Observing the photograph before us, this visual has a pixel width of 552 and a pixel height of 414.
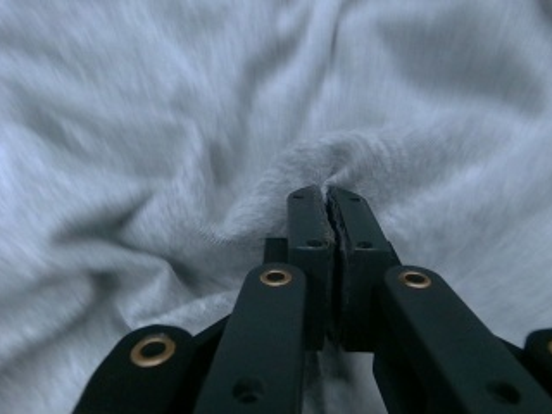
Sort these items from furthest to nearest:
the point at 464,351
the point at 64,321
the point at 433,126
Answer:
1. the point at 433,126
2. the point at 64,321
3. the point at 464,351

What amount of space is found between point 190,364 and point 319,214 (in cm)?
5.0

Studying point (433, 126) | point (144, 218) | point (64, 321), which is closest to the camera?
point (64, 321)

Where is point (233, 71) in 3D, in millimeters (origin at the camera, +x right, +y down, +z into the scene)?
(-18, -59, 164)

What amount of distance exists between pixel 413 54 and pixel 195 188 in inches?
4.43

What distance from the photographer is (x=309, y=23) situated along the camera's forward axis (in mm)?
170

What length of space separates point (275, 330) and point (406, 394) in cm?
2.8

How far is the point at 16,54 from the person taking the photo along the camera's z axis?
0.553 feet

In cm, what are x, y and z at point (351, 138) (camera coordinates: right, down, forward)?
(2.8, -2.5, 13.7)

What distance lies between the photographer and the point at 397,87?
0.525 feet

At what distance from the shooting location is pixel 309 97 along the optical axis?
0.524 feet

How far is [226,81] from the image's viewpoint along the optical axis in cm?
16.2

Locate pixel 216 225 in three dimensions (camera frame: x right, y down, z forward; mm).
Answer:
(-19, 6, 121)

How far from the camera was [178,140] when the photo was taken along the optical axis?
145 mm

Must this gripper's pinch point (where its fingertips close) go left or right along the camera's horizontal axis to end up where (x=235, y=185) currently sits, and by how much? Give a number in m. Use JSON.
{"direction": "left", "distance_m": 0.028}

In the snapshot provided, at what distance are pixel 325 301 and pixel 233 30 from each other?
0.448 feet

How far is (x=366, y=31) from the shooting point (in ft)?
0.55

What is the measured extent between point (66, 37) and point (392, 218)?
0.16 metres

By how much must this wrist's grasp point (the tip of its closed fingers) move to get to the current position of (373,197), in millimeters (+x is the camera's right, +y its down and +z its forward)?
(20, -10, 19)

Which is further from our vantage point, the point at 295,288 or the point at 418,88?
the point at 418,88

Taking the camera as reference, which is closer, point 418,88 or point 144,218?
point 144,218

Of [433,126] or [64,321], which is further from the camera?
[433,126]

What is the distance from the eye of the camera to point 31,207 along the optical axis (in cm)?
12.5

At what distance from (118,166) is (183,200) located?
0.04 meters

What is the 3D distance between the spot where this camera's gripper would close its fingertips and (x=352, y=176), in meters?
0.03

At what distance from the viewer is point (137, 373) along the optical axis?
2.20 inches

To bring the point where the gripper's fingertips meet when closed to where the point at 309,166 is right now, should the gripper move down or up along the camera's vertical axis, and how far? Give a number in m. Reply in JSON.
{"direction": "up", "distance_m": 0.021}
